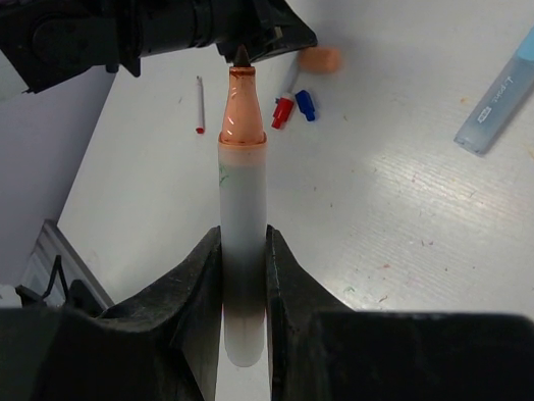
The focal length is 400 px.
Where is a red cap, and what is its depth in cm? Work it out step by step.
Position in the image: (284, 107)
Edge pixels: (275, 128), (290, 94)
Size in pixels = √((290 - 275)² + (128 - 94)²) = 37 px
True size ≈ 4.0 cm
Distance from the camera = focal length · true size / size in pixels = 400 · 4.0 / 37 = 43.2 cm
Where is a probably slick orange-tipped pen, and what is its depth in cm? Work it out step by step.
Position in the image: (242, 141)
Edge pixels: (220, 206), (266, 206)
Size in pixels = 266 - 220 = 46 px
True size ≈ 1.4 cm
Distance from the camera = focal length · true size / size in pixels = 400 · 1.4 / 46 = 12.2 cm
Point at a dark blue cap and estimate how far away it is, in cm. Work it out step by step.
Position in the image: (305, 102)
Edge pixels: (300, 90), (311, 120)
Size in pixels = √((311 - 300)² + (120 - 90)²) = 32 px
True size ≈ 3.5 cm
Distance from the camera = focal length · true size / size in pixels = 400 · 3.5 / 32 = 43.8 cm
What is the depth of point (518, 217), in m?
0.285
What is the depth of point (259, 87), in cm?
48.3
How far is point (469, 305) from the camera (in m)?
0.294
